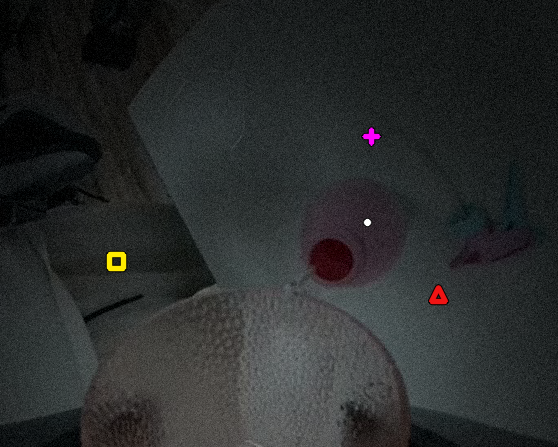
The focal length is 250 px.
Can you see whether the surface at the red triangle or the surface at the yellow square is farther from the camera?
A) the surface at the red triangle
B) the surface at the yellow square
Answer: B)
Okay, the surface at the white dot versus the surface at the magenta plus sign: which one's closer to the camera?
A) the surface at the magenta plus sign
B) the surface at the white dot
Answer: B)
